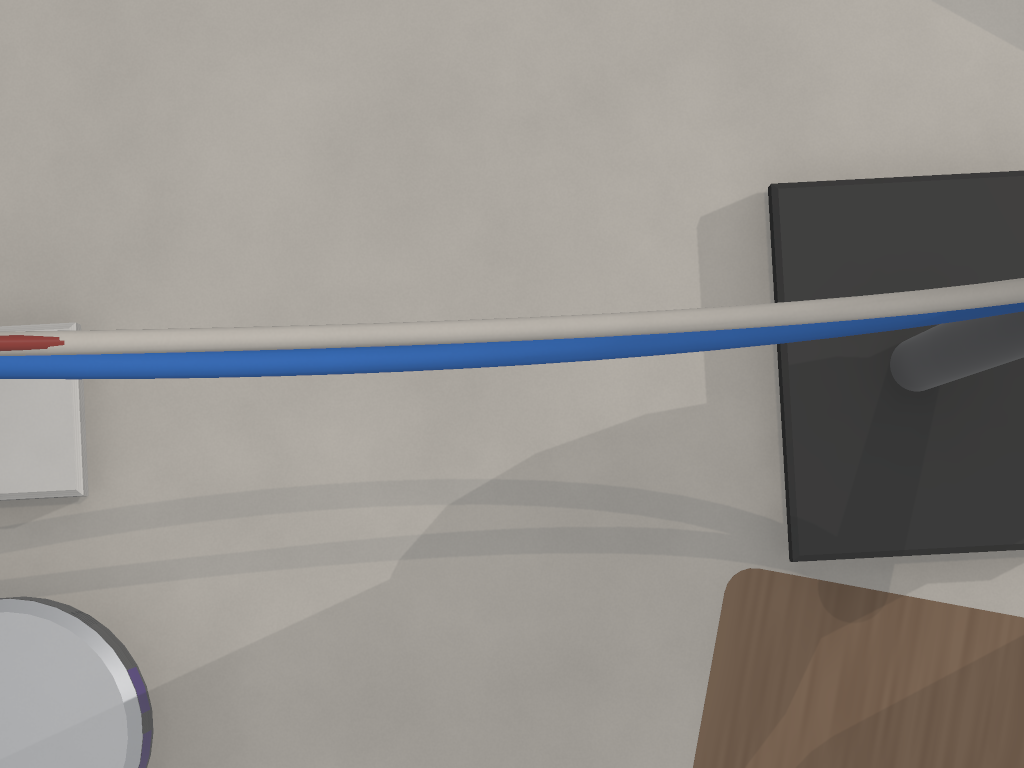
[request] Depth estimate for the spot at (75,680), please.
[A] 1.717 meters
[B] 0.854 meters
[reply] [B]
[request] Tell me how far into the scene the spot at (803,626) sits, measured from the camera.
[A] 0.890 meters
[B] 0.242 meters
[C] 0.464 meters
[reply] [A]
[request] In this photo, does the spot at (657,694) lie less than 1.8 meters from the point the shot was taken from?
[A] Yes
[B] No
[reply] [A]
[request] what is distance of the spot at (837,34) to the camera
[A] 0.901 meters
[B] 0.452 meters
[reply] [A]
